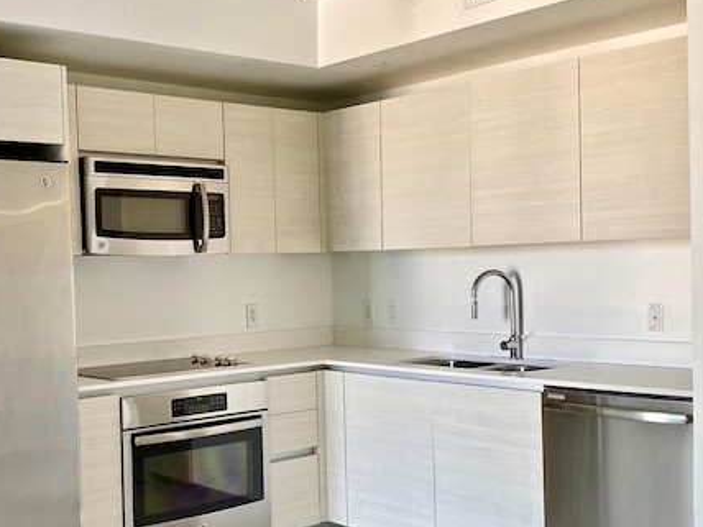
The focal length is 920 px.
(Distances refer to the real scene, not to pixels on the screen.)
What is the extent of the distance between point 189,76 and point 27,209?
1.32 metres

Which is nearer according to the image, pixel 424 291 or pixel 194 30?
pixel 194 30

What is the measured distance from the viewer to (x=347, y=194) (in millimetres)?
4646

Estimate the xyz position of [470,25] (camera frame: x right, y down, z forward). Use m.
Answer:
(0.47, -0.94, 3.69)

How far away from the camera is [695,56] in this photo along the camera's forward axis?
3.01 m

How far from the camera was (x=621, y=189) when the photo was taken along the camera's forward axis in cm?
357

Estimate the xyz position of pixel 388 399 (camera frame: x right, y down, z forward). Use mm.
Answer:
(162, 602, 4052)

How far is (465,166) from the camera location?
411 cm

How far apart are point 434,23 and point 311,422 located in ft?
6.18

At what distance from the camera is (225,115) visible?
4.34m

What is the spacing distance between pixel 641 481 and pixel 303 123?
7.95 feet

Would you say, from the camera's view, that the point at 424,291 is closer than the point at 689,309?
No

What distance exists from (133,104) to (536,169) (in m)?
1.75

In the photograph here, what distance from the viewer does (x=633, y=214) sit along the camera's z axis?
355 centimetres

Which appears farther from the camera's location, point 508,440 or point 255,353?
point 255,353

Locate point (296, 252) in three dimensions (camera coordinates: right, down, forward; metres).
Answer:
(-0.28, -0.06, 4.63)

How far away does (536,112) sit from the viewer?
3838 mm

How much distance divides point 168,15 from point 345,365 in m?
1.74

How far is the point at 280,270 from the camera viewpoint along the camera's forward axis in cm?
498

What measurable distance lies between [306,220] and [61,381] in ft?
5.52

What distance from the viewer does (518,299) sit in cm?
430
